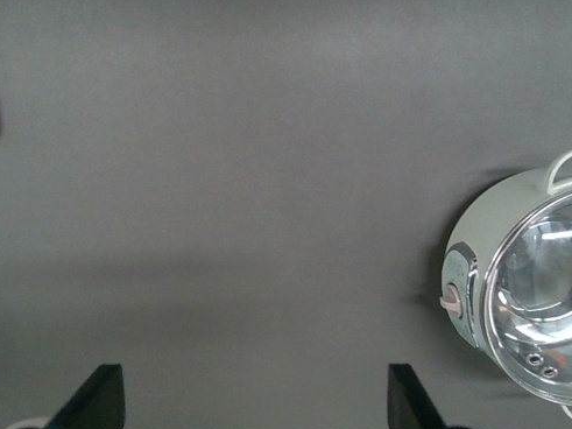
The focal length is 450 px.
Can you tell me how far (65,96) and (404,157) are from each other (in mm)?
433

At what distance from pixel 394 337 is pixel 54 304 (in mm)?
473

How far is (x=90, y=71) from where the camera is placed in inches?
21.79

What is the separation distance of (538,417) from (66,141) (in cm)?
75.2

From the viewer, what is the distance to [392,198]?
1.909 ft

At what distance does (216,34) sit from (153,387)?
48.8cm

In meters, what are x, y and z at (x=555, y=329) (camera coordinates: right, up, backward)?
(0.325, -0.139, -0.544)

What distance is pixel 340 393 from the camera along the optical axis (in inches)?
25.10

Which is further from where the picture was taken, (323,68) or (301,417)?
(301,417)

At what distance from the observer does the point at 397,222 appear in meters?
0.588

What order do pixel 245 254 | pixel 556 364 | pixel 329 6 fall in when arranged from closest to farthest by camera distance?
pixel 556 364
pixel 329 6
pixel 245 254

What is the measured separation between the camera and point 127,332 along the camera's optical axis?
62.2cm

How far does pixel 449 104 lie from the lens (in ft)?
1.831

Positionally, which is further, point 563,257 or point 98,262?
point 98,262

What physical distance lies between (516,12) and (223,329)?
21.36 inches

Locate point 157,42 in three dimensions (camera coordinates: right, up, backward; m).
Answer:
(-0.156, 0.209, -0.546)

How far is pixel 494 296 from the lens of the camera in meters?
0.473

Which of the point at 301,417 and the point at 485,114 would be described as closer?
the point at 485,114

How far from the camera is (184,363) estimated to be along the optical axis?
63.1 centimetres

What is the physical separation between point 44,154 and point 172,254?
0.209 metres

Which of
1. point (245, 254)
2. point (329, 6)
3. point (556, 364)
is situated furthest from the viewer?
point (245, 254)

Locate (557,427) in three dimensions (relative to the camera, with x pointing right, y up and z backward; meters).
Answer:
(0.390, -0.306, -0.645)

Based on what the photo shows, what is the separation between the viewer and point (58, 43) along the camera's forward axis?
547mm
